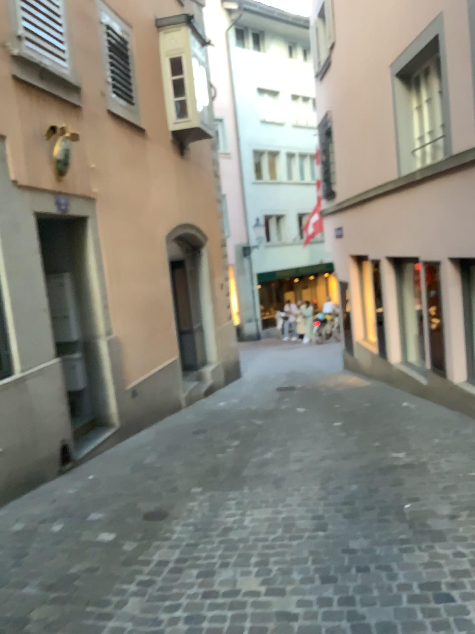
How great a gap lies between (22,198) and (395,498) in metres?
3.85

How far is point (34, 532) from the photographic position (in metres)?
3.55

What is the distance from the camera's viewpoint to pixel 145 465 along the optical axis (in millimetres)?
4930

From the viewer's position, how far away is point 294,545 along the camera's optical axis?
9.97ft

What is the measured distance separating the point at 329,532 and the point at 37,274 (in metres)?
3.30

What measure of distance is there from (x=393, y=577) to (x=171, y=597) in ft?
3.58

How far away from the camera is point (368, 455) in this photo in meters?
4.64

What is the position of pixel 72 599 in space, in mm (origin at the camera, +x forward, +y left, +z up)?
(2686, 829, -1454)

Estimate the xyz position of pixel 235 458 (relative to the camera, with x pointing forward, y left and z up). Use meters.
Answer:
(4.98, 0.01, -1.38)

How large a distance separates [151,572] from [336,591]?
102 cm

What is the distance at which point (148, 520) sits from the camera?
364cm

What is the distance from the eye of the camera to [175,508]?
3.83 m

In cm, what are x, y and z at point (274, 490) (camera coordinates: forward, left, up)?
(400, -29, -135)

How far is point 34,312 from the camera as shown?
4750 mm

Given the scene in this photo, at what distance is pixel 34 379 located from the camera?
465 cm

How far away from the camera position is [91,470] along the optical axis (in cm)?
487
